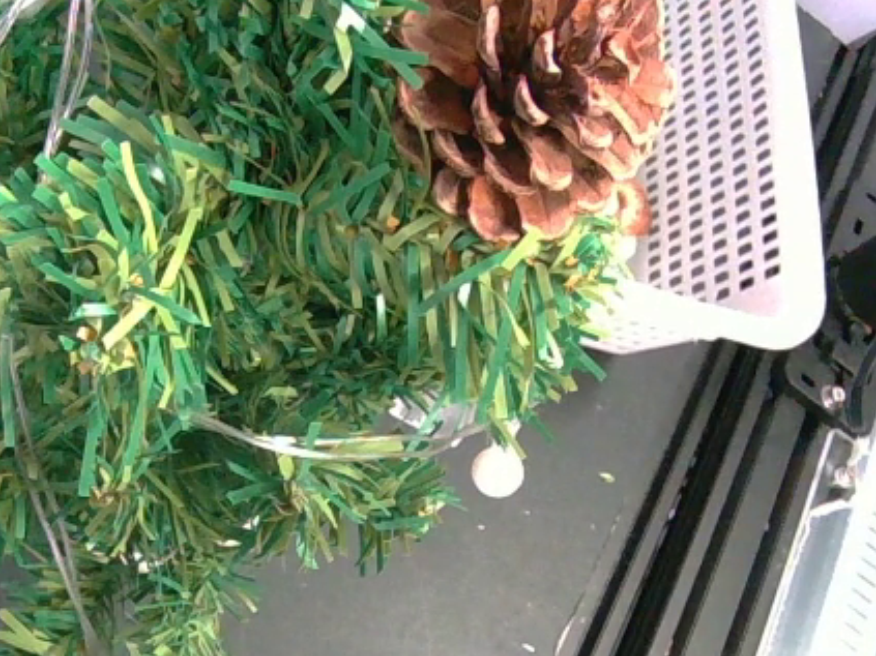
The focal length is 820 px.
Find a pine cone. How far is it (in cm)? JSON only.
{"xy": [539, 108], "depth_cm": 11.3}
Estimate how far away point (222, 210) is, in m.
0.149
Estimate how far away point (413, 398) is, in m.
0.182
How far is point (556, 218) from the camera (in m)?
0.130
